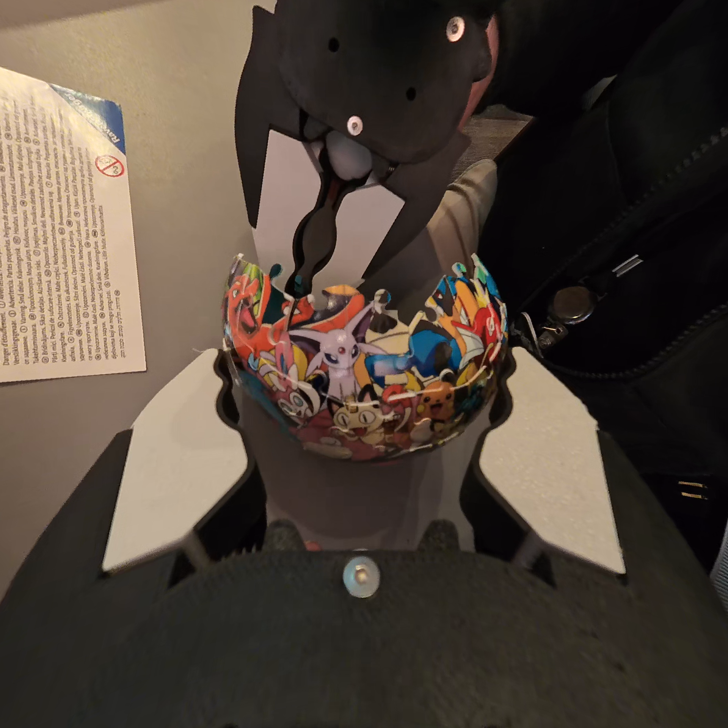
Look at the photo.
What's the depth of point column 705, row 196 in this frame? 17.3 cm
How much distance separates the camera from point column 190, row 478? 6.8 cm
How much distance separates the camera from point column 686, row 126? 17.7 cm
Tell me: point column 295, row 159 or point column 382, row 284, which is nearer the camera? point column 295, row 159
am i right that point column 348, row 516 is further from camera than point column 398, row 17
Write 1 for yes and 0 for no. 1
